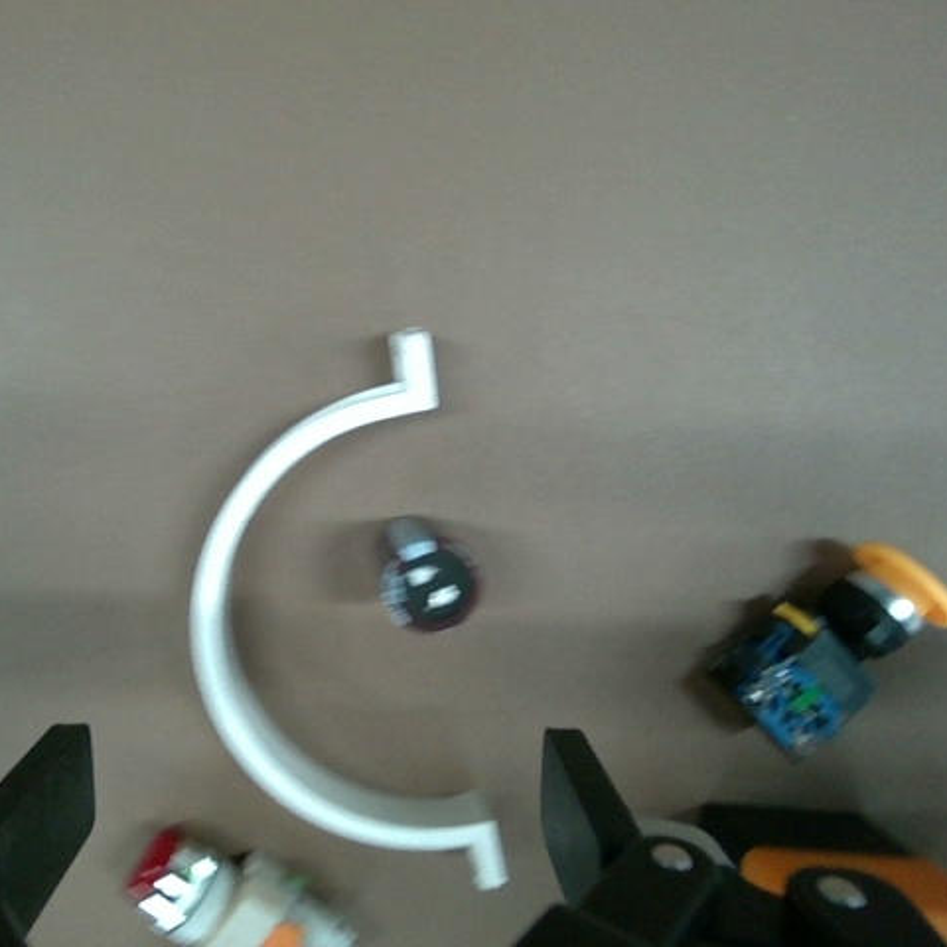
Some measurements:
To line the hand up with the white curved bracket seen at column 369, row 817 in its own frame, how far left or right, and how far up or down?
0.5 inches to the right and 2.6 inches down.
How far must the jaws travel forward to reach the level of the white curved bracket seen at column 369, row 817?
3.9 inches.
